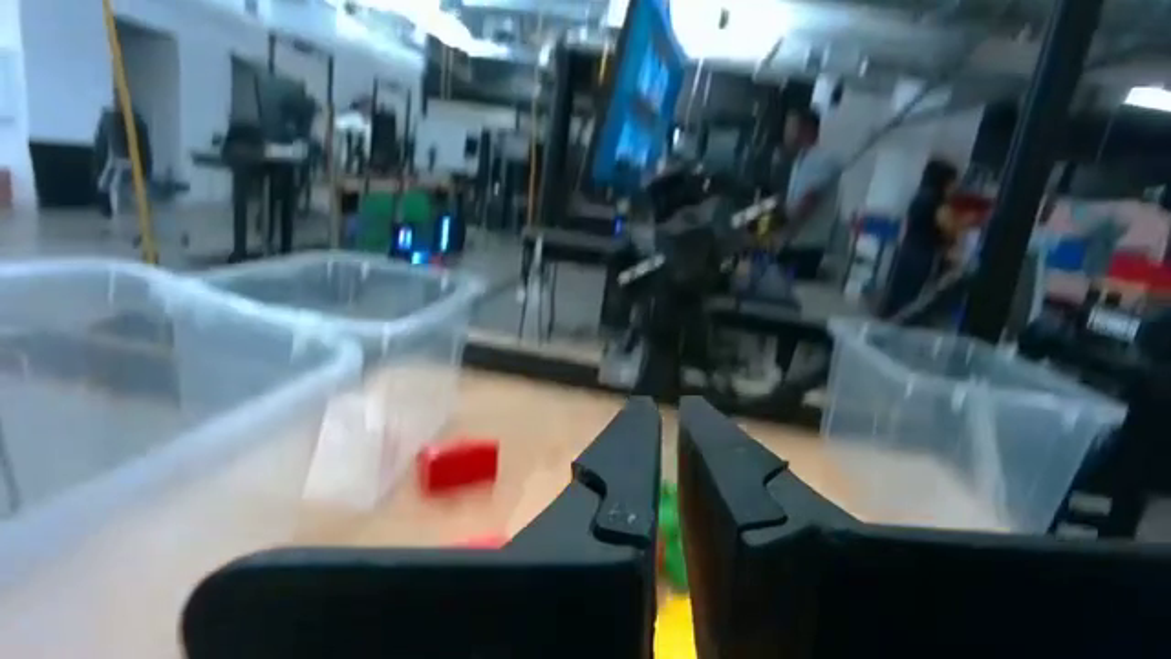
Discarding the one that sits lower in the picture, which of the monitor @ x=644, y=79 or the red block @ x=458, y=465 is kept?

The monitor

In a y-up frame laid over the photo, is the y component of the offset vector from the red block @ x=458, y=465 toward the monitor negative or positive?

Positive

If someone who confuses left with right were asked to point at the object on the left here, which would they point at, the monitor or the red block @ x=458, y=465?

The monitor

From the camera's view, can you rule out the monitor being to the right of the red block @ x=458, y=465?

No

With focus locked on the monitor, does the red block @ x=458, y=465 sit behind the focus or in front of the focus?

In front of the focus

